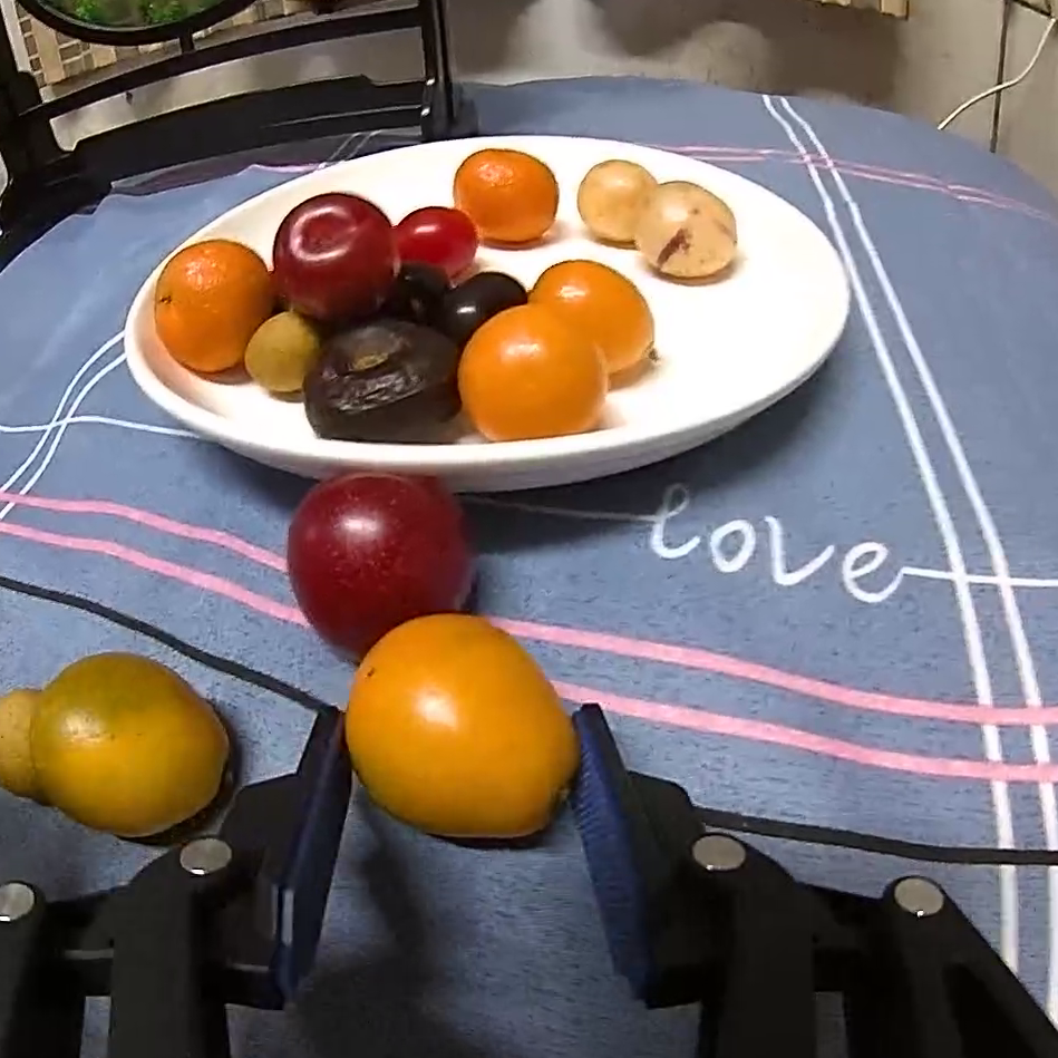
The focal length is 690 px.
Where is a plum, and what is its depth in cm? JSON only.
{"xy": [380, 578], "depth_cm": 13.2}
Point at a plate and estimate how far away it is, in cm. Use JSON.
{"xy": [754, 394], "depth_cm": 14.6}
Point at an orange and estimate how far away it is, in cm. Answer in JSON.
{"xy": [460, 725], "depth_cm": 10.5}
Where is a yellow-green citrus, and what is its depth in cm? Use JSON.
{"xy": [129, 745], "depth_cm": 11.5}
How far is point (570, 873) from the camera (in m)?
0.115
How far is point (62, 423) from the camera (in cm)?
23.2
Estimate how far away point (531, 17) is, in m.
0.771
